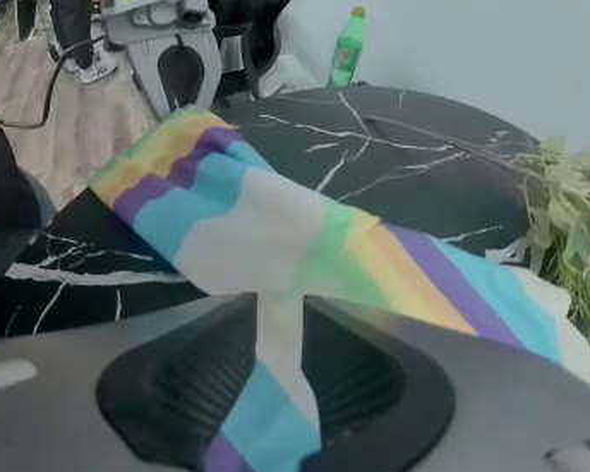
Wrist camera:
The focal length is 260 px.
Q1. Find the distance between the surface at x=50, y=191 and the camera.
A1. 87 centimetres

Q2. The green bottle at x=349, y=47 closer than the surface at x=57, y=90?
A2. Yes

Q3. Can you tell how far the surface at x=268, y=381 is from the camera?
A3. 14 centimetres

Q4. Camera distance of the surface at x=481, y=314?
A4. 15 centimetres

